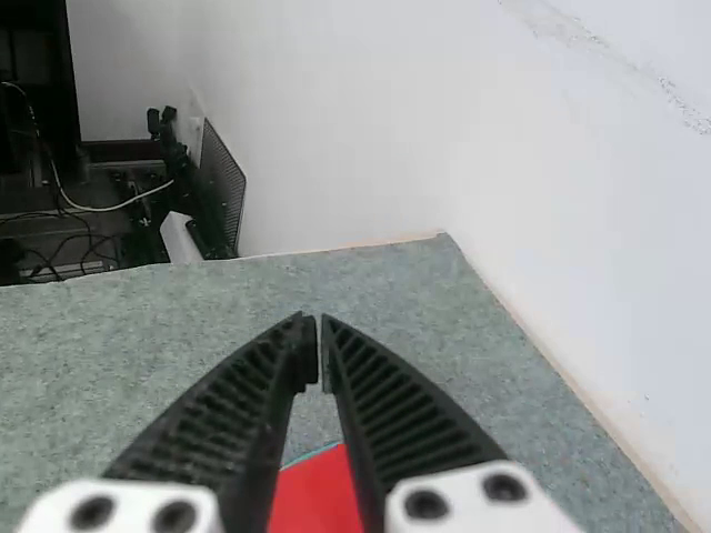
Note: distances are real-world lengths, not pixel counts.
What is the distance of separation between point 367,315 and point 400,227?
0.202 m

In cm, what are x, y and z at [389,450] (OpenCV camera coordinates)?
(0.7, 3.3, 8.8)

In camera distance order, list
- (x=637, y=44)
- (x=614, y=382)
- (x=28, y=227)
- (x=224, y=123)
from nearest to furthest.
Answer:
(x=637, y=44) → (x=614, y=382) → (x=224, y=123) → (x=28, y=227)

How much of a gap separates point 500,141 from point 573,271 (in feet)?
0.435

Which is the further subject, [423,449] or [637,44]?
[637,44]

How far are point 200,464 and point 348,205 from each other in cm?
63.2

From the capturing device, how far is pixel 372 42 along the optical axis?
23.51 inches

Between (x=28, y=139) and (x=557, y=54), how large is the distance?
1.537 meters

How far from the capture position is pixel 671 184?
0.338 m

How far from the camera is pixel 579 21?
37.5 cm

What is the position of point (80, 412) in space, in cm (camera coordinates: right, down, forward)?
(-16.9, 9.5, 31.7)

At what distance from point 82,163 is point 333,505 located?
1.494 meters

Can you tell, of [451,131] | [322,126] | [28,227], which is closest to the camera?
[451,131]

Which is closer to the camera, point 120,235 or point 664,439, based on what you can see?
point 664,439

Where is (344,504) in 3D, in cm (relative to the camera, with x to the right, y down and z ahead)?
(-0.3, 13.6, 28.3)

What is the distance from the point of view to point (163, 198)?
1409 mm

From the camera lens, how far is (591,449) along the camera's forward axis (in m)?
0.383

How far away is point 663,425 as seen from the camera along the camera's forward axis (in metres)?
0.372

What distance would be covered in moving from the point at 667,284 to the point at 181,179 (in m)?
1.239

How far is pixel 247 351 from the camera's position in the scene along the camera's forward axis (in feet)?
0.371

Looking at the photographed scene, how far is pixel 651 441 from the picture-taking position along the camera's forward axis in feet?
1.252

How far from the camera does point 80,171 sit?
1.514 m

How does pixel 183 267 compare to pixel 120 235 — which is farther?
pixel 120 235
